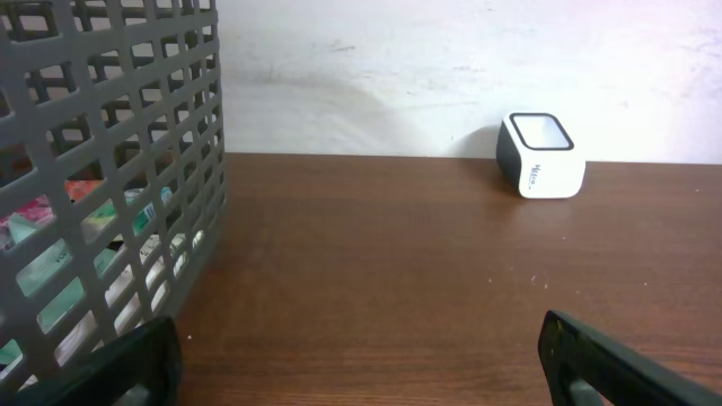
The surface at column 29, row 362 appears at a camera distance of 6 inches.
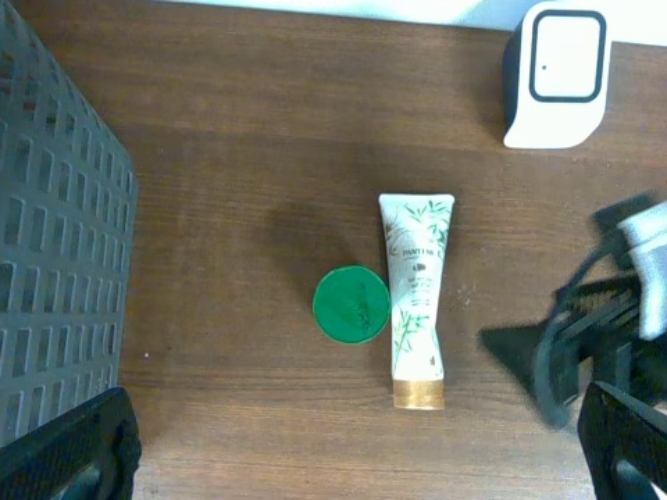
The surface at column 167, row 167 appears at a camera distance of 19 inches.
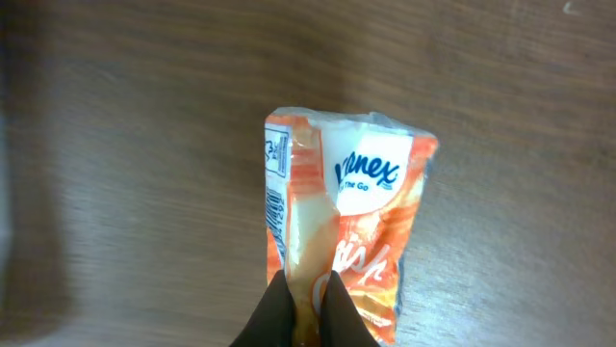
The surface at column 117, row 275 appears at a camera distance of 6 inches.
